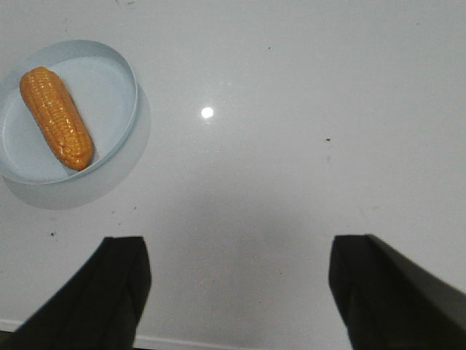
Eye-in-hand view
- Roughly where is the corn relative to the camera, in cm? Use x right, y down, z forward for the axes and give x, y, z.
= (-19.4, -7.2, 38.4)
